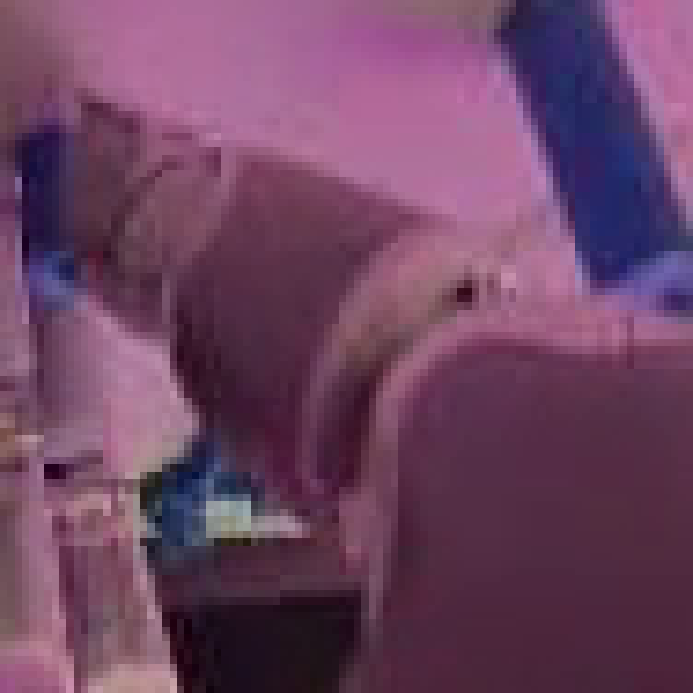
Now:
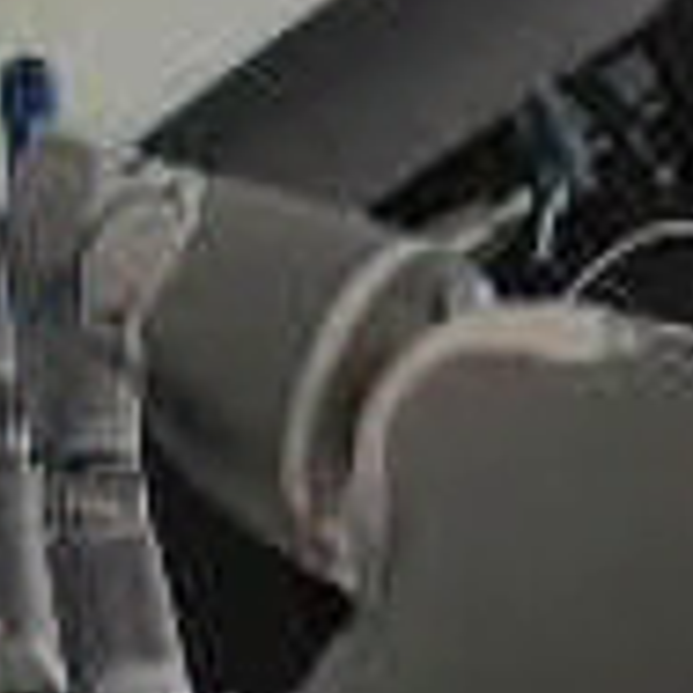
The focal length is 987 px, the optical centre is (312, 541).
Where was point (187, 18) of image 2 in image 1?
out of view
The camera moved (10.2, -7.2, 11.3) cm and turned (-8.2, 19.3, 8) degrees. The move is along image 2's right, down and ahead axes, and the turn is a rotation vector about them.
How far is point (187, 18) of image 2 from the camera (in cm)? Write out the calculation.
Same point in image 1: out of view, so can't triangulate
Depth by eye ≈ 19.9 cm
